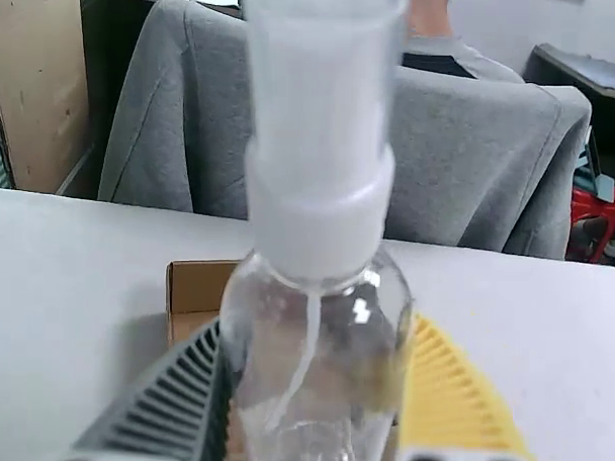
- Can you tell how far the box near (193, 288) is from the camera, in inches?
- 15.0 inches
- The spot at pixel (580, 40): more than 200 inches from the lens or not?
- No
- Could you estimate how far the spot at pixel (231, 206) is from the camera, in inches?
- 21.7 inches
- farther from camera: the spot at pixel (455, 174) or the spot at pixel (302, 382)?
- The spot at pixel (455, 174)
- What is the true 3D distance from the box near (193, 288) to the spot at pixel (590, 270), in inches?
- 17.9 inches
